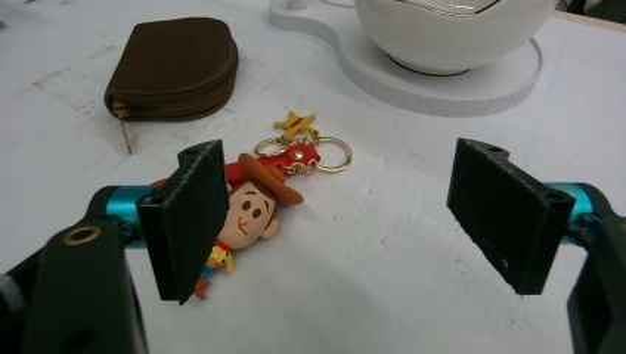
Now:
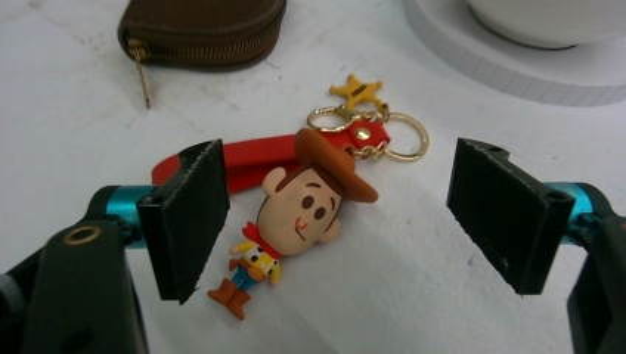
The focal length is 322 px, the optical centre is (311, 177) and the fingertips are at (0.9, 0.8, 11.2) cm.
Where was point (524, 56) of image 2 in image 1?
[425, 83]
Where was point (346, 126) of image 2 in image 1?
[284, 150]
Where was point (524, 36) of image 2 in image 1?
[424, 67]
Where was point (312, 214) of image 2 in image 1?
[250, 214]
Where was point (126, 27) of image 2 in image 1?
[110, 94]
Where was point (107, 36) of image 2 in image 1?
[96, 102]
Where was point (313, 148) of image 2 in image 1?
[249, 166]
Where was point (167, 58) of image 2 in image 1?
[144, 114]
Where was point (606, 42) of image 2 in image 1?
[490, 65]
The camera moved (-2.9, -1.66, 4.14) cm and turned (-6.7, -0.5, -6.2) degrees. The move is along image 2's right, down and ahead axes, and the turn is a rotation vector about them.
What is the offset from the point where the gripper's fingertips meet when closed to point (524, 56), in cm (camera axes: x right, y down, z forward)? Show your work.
In image 1: (425, 83)
Lens distortion: small
Without the rotation = (425, 83) rotated by (6.7, 0.5, 6.2) degrees = (445, 54)
Disparity in x = 445 - 524 = -79 px
Pixels from centre = 445 - 311 = 134 px
Depth = (focal length * move right - pixels from centre * move ahead) / disparity = (322 * (-2.9) - 134 * 4.14) / (-79) = (-933.8 - 554.76) / (-79) = -1488.56 / (-79) = 18.8 cm
Right of the camera ≈ 12.6 cm
Down from the camera ≈ -7.2 cm
Offset = (right, down, depth) - fingertips = (12.6, -7.2, 18.8) - (0.9, 0.8, 11.2) = (11.7, -8.0, 7.6) cm
Would closing now pinch that exact spot? no
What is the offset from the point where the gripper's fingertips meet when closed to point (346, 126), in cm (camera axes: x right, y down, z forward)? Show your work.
In image 1: (284, 150)
Lens distortion: small
Without the rotation = (284, 150) rotated by (6.7, 0.5, 6.2) degrees = (292, 109)
Disparity in x = 292 - 346 = -54 px
Pixels from centre = 292 - 311 = -19 px
Depth = (focal length * move right - pixels from centre * move ahead) / disparity = (322 * (-2.9) - (-19) * 4.14) / (-54) = (-933.8 - (-78.66)) / (-54) = -855.14 / (-54) = 15.8 cm
Right of the camera = (x - centre x) * depth / focal length = (346 - 311) * 15.8 / 322 = 1.7 cm
Down from the camera = (y - centre y) * depth / focal length = (126 - 177) * 15.8 / 322 = -2.5 cm
Offset = (right, down, depth) - fingertips = (1.7, -2.5, 15.8) - (0.9, 0.8, 11.2) = (0.8, -3.3, 4.6) cm
Would closing now pinch that exact spot? no
